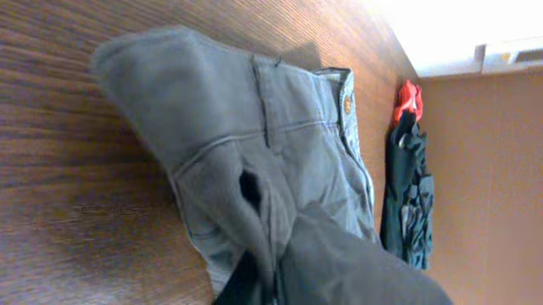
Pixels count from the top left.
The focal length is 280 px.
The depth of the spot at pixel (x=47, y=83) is 9.3 centimeters.
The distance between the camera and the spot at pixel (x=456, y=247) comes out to 73.3 centimeters.
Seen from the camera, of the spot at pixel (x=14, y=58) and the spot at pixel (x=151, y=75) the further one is the spot at pixel (x=151, y=75).
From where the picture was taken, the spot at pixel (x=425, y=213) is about 52.8 centimeters away.
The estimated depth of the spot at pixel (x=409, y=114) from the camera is 52.3 centimeters.
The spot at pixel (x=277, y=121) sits 17.0 centimeters from the camera.
